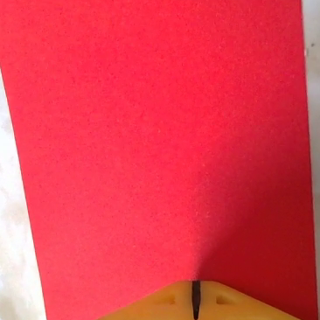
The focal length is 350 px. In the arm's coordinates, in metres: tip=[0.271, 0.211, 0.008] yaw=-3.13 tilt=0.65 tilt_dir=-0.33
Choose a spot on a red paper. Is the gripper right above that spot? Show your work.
Red paper: at (152, 123)
Going straight down, the gripper lands at: (201, 298)
Gap right in the image ≈ -0.015 m
Gap up in the image ≈ 0.046 m
Image right, in the arm's axes = (cos(yaw), sin(yaw)) = (cos(-3.13), sin(-3.13)) = (-1.000, -0.012)
Image up, in the arm's axes = (-sin(yaw), cos(yaw)) = (0.012, -1.000)
Move = gap right × image right + gap up × image up = -0.015 × (-1.000, -0.012) + 0.046 × (0.012, -1.000) = (0.016, -0.046) m
New position = tip + move = (0.271, 0.211) + (0.016, -0.046) = (0.287, 0.165) m
Length of the move = √(0.016² + (-0.046)²) = 0.049 m
Lined up (within 0.02 m)? 0.049 ≥ 0.02, so no
